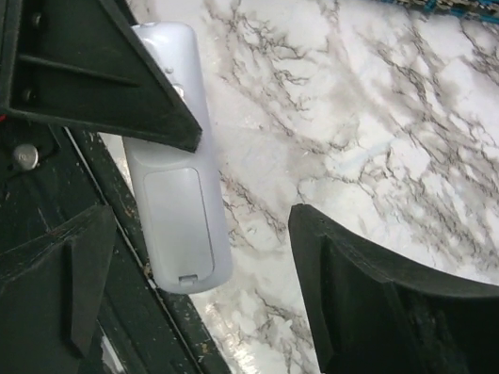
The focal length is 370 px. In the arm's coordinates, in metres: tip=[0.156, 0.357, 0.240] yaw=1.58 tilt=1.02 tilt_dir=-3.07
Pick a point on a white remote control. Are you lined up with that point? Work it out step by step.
White remote control: at (174, 181)
Where the gripper would land, going straight down: (211, 214)
Offset right in the picture: about -0.017 m
Offset up in the picture: about 0.016 m
Picture right, in the arm's axes = (cos(yaw), sin(yaw)) = (cos(1.58), sin(1.58)) = (-0.009, 1.000)
Picture up, in the arm's axes = (-sin(yaw), cos(yaw)) = (-1.000, -0.009)
Move = offset right * picture right + offset up * picture up = -0.017 * (-0.009, 1.000) + 0.016 * (-1.000, -0.009) = (-0.016, -0.017) m
Goal = tip + move = (0.156, 0.357) + (-0.016, -0.017) = (0.140, 0.340) m
Distance to move = sqrt((-0.016)^2 + (-0.017)^2) = 0.023 m
Lined up (within 0.02 m)? 0.023 >= 0.02, so no
